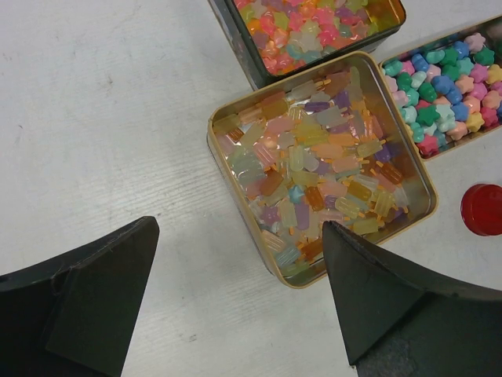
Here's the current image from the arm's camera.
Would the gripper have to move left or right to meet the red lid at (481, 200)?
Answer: Right.
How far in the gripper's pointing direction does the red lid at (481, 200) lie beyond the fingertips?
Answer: 5.8 inches.
